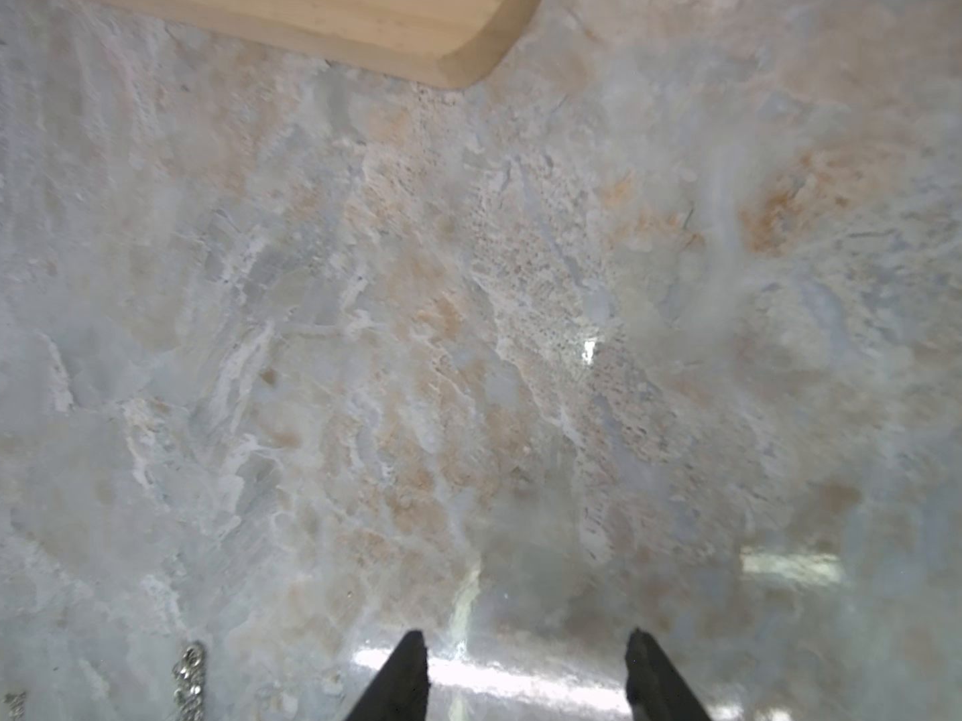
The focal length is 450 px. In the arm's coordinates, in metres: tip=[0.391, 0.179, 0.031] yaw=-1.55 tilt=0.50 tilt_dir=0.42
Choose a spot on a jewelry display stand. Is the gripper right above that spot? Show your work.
Jewelry display stand: pixel (369, 31)
Going straight down, the gripper lands at: (552, 612)
Gap right in the image ≈ -0.043 m
Gap up in the image ≈ 0.132 m
Image right, in the arm's axes = (cos(yaw), sin(yaw)) = (cos(-1.55), sin(-1.55)) = (0.021, -1.000)
Image up, in the arm's axes = (-sin(yaw), cos(yaw)) = (1.000, 0.021)
Move = gap right * image right + gap up * image up = -0.043 * (0.021, -1.000) + 0.132 * (1.000, 0.021) = (0.131, 0.046) m
New position = tip + move = (0.391, 0.179) + (0.131, 0.046) = (0.522, 0.225) m
Distance to move = sqrt(0.131^2 + 0.046^2) = 0.139 m
Lined up (within 0.02 m)? 0.139 >= 0.02, so no
